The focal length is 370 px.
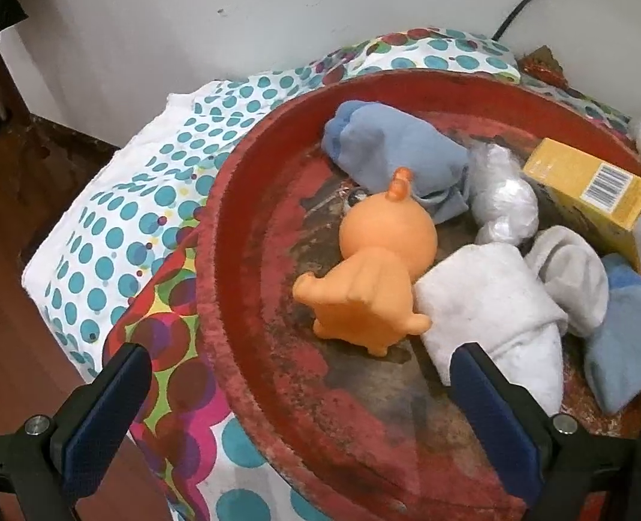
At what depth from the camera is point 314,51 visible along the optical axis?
1.642 feet

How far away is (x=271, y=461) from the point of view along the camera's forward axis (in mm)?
109

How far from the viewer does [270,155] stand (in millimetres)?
224

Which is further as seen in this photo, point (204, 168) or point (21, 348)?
point (21, 348)

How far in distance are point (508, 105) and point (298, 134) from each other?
0.601 feet

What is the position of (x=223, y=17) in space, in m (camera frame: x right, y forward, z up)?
(-0.162, 0.518, 0.416)

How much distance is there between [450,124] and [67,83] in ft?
4.300

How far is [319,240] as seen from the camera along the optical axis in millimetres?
210

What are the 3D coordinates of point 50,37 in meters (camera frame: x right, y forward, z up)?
(-0.882, 0.802, 0.724)

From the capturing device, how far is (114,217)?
36.1 cm

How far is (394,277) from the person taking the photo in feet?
0.475

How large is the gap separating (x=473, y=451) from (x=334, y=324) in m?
0.087

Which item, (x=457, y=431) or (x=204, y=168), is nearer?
(x=457, y=431)

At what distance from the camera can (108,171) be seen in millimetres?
475

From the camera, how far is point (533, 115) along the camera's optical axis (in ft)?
0.853

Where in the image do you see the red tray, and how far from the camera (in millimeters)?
[243, 404], 120 millimeters

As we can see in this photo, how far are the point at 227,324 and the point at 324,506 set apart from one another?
0.267ft

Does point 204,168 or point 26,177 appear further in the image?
point 26,177
